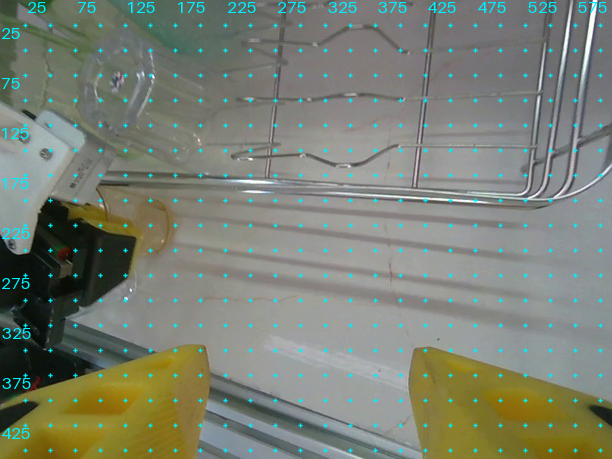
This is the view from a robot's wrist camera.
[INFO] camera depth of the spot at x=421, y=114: 26 centimeters
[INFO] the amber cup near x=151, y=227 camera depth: 34 centimeters
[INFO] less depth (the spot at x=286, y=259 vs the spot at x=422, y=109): The spot at x=422, y=109
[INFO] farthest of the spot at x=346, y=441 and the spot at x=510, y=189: The spot at x=346, y=441
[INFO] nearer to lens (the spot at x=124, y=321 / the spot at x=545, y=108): The spot at x=545, y=108
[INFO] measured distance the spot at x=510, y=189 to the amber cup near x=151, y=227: 29 centimeters
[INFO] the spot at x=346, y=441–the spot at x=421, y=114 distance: 24 centimeters
